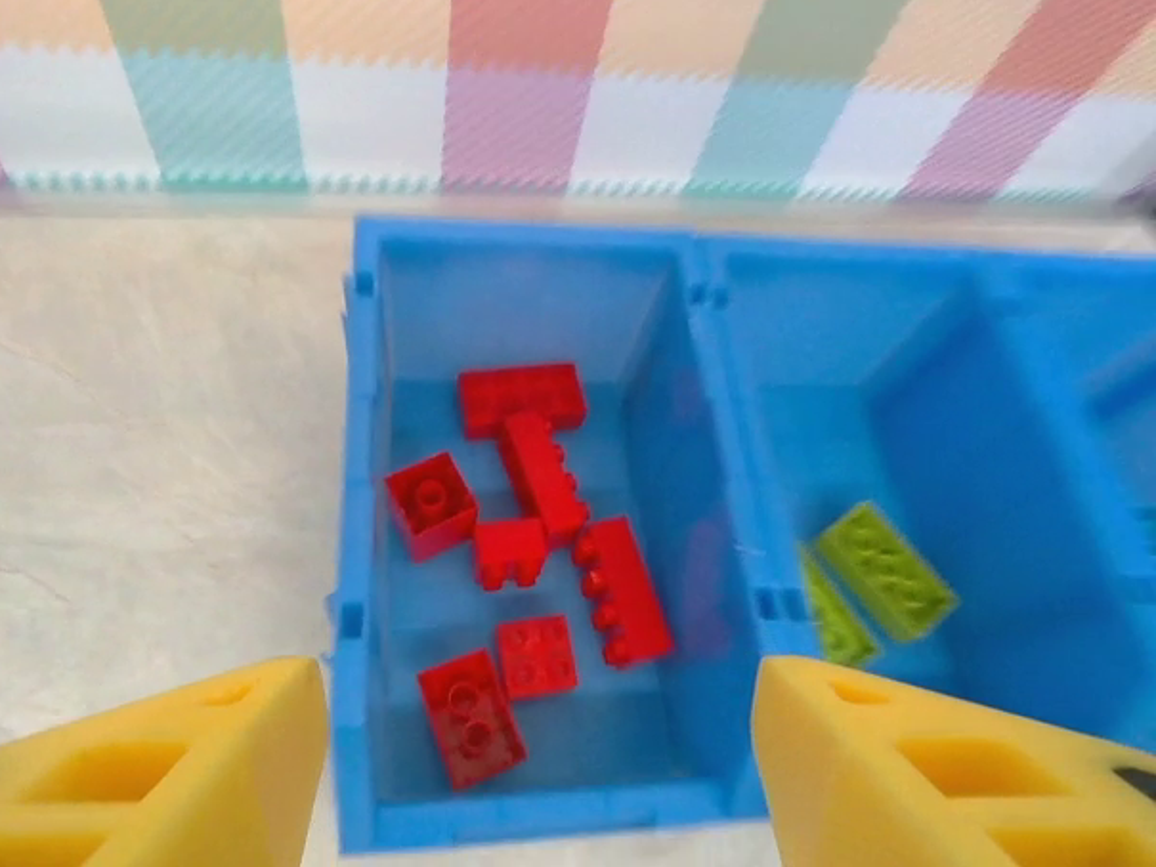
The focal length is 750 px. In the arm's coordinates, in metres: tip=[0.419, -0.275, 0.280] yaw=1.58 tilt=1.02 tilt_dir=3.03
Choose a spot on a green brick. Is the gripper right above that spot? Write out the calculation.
Green brick: pixel (899, 587)
Going straight down, the gripper lands at: (434, 810)
Offset right in the picture ≈ 0.226 m
Offset up in the picture ≈ 0.100 m
Picture right, in the arm's axes = (cos(yaw), sin(yaw)) = (cos(1.58), sin(1.58)) = (-0.009, 1.000)
Picture up, in the arm's axes = (-sin(yaw), cos(yaw)) = (-1.000, -0.009)
Move = offset right * picture right + offset up * picture up = 0.226 * (-0.009, 1.000) + 0.100 * (-1.000, -0.009) = (-0.102, 0.225) m
Goal = tip + move = (0.419, -0.275) + (-0.102, 0.225) = (0.317, -0.050) m
Length of the move = sqrt((-0.102)^2 + 0.225^2) = 0.247 m
Lined up (within 0.02 m)? 0.247 >= 0.02, so no
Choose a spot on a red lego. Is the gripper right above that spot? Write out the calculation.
Red lego: pixel (474, 726)
Going straight down, the gripper lands at: (434, 810)
Offset right in the picture ≈ 0.017 m
Offset up in the picture ≈ 0.033 m
Picture right, in the arm's axes = (cos(yaw), sin(yaw)) = (cos(1.58), sin(1.58)) = (-0.009, 1.000)
Picture up, in the arm's axes = (-sin(yaw), cos(yaw)) = (-1.000, -0.009)
Move = offset right * picture right + offset up * picture up = 0.017 * (-0.009, 1.000) + 0.033 * (-1.000, -0.009) = (-0.033, 0.017) m
Goal = tip + move = (0.419, -0.275) + (-0.033, 0.017) = (0.386, -0.258) m
Length of the move = sqrt((-0.033)^2 + 0.017^2) = 0.037 m
Lined up (within 0.02 m)? 0.037 >= 0.02, so no
